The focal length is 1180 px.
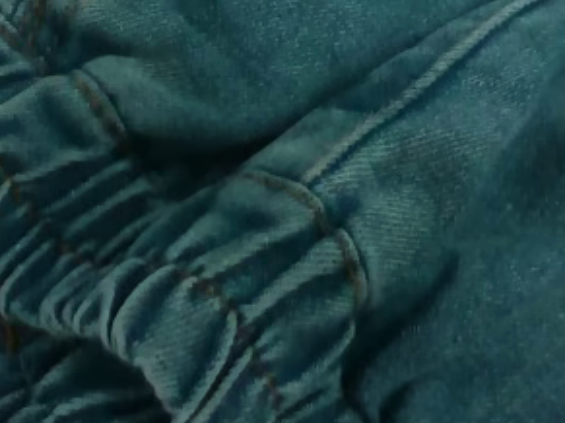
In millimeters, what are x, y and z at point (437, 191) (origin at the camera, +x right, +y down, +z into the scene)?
(32, -4, 249)

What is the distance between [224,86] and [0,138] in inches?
1.97

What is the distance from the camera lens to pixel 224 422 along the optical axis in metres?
0.207

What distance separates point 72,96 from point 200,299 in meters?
0.053

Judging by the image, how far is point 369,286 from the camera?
23.3 cm

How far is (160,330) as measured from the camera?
0.675 ft

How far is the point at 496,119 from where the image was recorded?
26.0cm

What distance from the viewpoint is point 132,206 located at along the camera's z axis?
0.231 meters

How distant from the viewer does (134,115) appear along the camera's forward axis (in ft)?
0.779

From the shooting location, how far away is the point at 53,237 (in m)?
0.222

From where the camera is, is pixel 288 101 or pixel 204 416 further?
pixel 288 101

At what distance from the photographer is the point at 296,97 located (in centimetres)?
25.4

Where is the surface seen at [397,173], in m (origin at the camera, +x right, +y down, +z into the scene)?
(0.023, -0.008, 0.245)

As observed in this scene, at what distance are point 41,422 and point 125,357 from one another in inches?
0.96

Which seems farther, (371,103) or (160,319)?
(371,103)

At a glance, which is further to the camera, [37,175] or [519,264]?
[519,264]

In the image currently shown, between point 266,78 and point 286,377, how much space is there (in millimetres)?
70

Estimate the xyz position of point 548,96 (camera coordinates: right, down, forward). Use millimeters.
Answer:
(60, -26, 278)

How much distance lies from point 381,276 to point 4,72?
85 mm

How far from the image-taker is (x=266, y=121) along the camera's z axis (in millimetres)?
249

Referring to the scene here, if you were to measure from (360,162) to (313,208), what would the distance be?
0.057 ft
